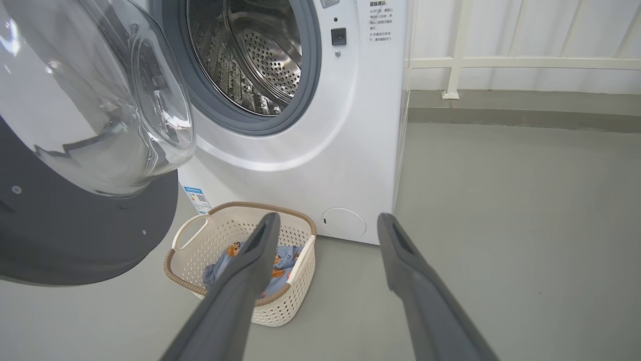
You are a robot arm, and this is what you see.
From the lens, the surface at [221, 186] is about 629 mm away.
The estimated depth of the surface at [555, 51] from the camera is 904 mm.
The front-to-back separation from the surface at [266, 136] back to the surface at [522, 173] is 232 mm.
The depth of the surface at [307, 162] is 488 mm.
Straight-line distance, the surface at [229, 71] to the surface at [307, 162]: 428 mm.
The Euclidean distance from the surface at [555, 51] to the surface at [522, 173] measures 579 mm.
